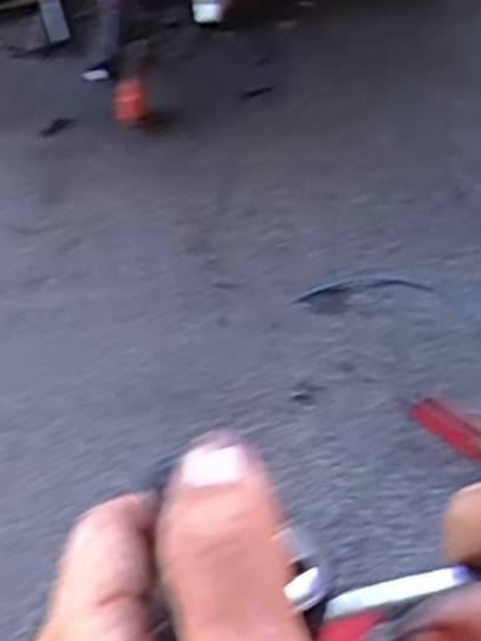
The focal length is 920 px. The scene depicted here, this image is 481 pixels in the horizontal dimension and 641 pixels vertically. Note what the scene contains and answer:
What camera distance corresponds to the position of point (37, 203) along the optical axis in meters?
0.849

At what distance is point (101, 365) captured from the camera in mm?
790

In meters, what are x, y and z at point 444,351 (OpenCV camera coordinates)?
(0.170, 0.026, 0.761)

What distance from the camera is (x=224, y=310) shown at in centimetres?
78.6

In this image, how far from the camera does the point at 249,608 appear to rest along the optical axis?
171 mm

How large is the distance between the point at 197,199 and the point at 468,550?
0.624 meters

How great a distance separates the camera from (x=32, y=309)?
816 millimetres

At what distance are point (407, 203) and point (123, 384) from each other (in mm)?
293

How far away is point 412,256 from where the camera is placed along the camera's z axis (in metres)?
0.793

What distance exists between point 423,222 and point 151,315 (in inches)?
9.80

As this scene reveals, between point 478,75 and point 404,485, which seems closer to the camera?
point 404,485

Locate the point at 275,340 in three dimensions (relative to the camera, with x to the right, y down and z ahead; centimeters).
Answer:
(3.0, 1.7, 77.6)

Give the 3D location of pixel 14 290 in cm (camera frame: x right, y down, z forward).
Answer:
(-20.2, -2.7, 82.6)

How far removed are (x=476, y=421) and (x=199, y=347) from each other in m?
0.236

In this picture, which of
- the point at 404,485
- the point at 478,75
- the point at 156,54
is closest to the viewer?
the point at 404,485

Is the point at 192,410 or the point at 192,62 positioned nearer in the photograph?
the point at 192,410

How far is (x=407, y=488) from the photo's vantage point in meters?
0.726

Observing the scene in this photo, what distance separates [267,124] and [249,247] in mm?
119

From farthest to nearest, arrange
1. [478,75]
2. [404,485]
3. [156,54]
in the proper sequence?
[156,54]
[478,75]
[404,485]

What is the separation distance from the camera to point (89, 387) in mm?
785

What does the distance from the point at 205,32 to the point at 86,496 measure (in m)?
0.462

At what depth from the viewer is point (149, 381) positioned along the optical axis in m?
0.777

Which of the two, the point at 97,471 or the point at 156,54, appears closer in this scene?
the point at 97,471
